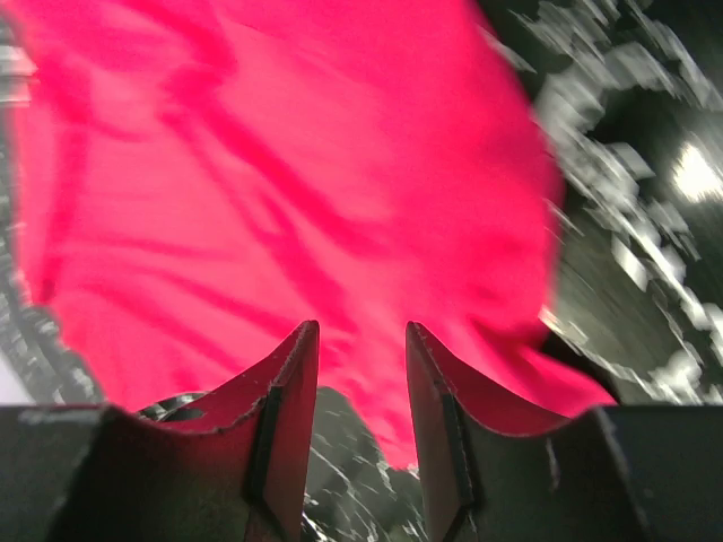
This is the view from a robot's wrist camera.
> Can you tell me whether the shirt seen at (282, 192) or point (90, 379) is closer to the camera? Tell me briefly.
The shirt seen at (282, 192) is closer.
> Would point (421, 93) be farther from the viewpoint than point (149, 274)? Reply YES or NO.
NO
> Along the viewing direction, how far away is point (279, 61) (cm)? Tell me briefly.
22.8 centimeters, roughly.
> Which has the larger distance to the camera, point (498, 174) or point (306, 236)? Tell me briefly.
Point (306, 236) is further.
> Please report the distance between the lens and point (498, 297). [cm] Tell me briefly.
Estimated at 21.4 centimeters.
